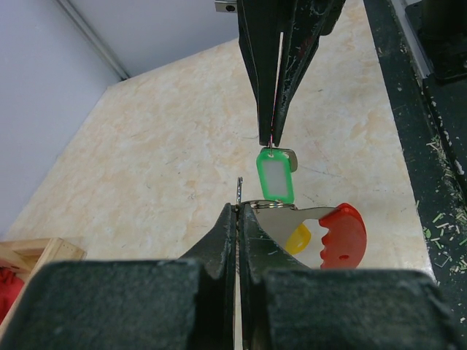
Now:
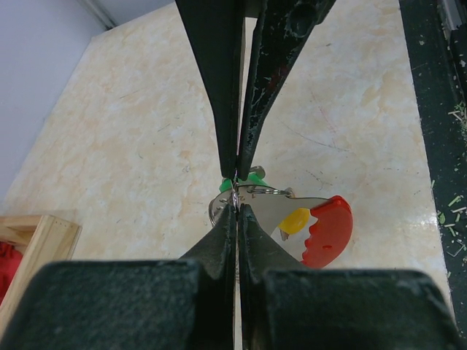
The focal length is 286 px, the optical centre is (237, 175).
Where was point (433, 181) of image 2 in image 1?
[417, 201]
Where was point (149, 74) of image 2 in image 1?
[160, 116]
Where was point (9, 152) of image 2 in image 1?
[21, 185]
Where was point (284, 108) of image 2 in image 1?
[283, 142]
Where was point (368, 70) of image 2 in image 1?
[355, 110]
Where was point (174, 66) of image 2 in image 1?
[183, 109]
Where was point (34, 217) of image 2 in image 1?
[43, 240]
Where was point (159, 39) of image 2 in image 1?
[170, 87]
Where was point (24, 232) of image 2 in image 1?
[29, 258]
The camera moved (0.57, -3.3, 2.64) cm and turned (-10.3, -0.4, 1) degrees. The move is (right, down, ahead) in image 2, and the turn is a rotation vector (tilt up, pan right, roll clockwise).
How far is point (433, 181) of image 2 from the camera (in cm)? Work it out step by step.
In image 1: (417, 201)
Lens distortion: small
Without the rotation = (417, 201) rotated by (10.3, 0.4, -1) degrees = (420, 146)
Disparity in y = 146 - 181 = -35 px
Pixels from centre = 146 - 175 = -29 px
Depth = (focal length * move down - pixels from centre * move ahead) / disparity = (286 * (-3.3) - (-29) * 2.64) / (-35) = (-943.8 - (-76.56)) / (-35) = -867.24 / (-35) = 24.8 cm
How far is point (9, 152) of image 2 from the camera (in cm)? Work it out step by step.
In image 1: (21, 185)
Lens distortion: small
Without the rotation = (21, 185) rotated by (10.3, 0.4, -1) degrees = (22, 137)
Disparity in y = 137 - 152 = -15 px
Pixels from centre = 137 - 175 = -38 px
Depth = (focal length * move down - pixels from centre * move ahead) / disparity = (286 * (-3.3) - (-38) * 2.64) / (-15) = (-943.8 - (-100.32)) / (-15) = -843.48 / (-15) = 56.2 cm
